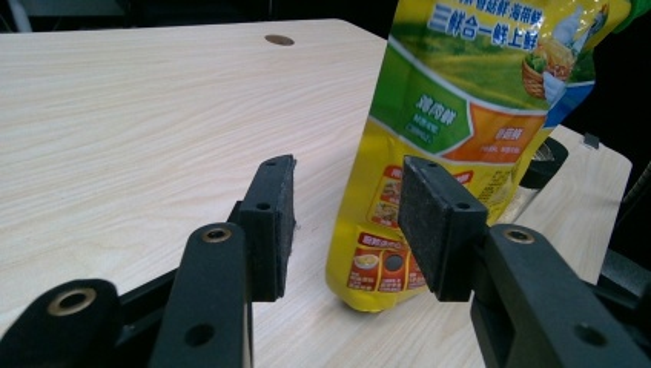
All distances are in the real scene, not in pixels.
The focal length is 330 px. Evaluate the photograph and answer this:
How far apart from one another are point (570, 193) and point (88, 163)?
478 mm

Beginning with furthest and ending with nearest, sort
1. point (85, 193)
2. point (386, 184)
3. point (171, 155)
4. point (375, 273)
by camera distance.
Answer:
point (171, 155) → point (85, 193) → point (375, 273) → point (386, 184)

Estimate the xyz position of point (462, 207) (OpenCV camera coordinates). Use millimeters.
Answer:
(34, 6, 82)

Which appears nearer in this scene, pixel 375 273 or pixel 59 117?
pixel 375 273

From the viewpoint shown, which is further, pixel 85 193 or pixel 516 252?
pixel 85 193

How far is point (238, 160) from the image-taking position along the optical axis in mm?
296

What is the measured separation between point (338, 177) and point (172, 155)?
14.5cm

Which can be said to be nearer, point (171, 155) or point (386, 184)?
point (386, 184)

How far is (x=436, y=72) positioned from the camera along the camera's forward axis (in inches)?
5.24

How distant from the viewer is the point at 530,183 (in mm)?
231

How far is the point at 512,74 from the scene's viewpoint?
13.6 cm

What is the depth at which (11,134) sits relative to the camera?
261 millimetres

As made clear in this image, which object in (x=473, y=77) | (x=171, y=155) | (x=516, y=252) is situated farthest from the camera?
(x=171, y=155)

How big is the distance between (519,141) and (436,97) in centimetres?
4.8

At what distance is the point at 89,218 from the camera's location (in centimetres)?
21.8

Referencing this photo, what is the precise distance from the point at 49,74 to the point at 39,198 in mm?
189

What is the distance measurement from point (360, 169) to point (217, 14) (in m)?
1.293

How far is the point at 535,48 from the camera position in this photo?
134mm

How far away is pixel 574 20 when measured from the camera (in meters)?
0.134

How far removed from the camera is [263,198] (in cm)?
8.4

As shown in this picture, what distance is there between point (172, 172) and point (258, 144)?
8.4 centimetres

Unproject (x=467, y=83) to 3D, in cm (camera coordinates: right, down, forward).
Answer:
(5.8, -4.1, 13.5)

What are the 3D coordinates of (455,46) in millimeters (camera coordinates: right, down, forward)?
(51, -54, 130)
